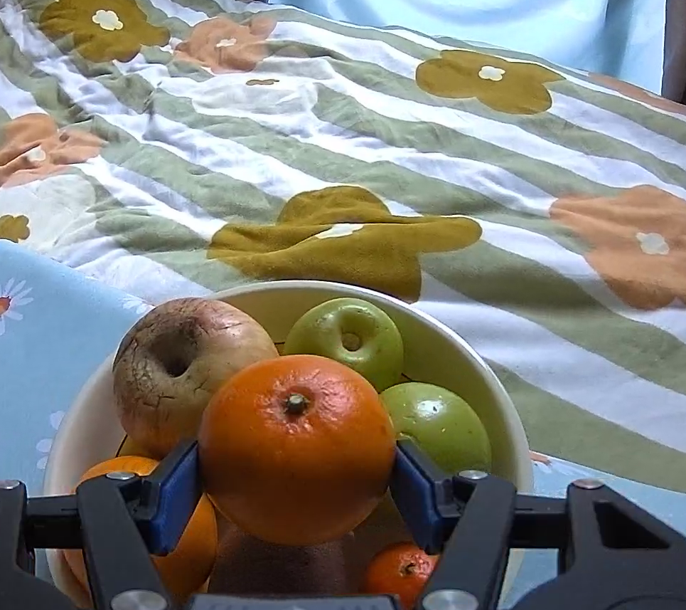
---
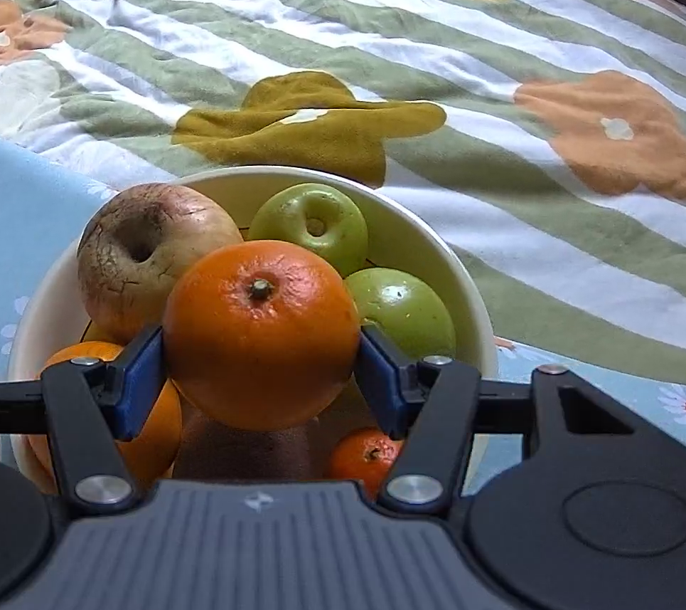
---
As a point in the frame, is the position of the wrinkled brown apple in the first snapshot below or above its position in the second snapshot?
Below

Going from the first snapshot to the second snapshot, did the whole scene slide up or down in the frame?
Up

